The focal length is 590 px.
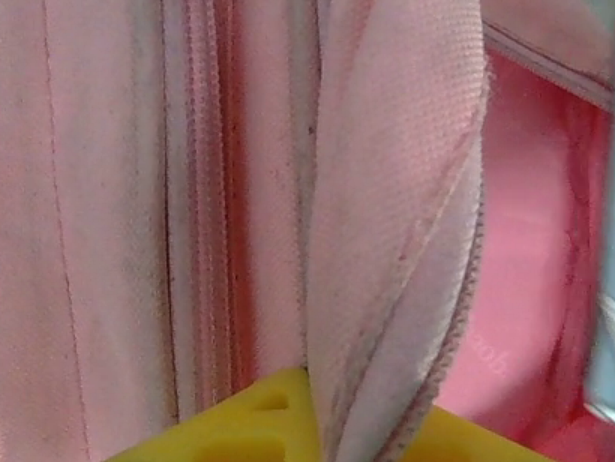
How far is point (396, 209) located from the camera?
6.7cm

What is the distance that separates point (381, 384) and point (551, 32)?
0.175 metres

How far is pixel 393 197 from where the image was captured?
0.221 ft

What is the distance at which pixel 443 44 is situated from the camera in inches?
2.79

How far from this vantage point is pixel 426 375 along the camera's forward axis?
0.060m

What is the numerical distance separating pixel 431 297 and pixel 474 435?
0.079 ft

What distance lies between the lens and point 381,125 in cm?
7.2

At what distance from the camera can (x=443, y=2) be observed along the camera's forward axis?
0.073 meters

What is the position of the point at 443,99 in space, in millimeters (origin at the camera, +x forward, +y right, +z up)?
(68, 16, 15)

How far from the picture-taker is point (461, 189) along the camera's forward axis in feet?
0.208

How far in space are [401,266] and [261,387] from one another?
0.035 metres

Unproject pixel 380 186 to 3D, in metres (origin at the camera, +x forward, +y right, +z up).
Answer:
(0.069, 0.009, 0.005)

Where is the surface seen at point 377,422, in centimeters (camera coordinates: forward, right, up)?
(6.1, 0.7, -2.0)

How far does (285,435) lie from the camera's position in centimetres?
7.4

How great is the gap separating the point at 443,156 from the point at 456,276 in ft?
0.047

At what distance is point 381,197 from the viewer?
0.226 ft
